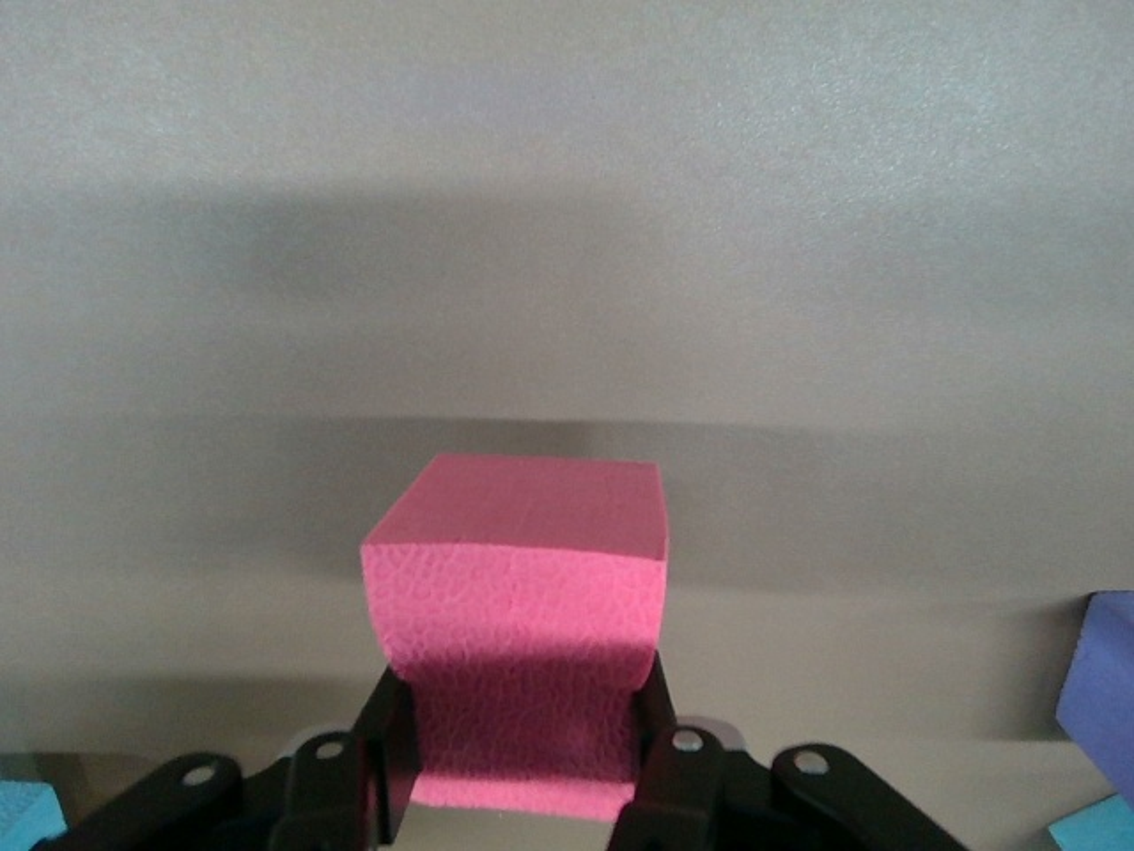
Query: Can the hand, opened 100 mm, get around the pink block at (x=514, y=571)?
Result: yes
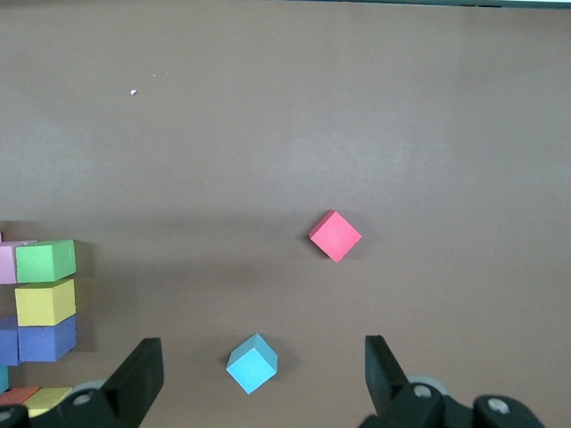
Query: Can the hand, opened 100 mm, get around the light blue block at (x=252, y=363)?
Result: yes
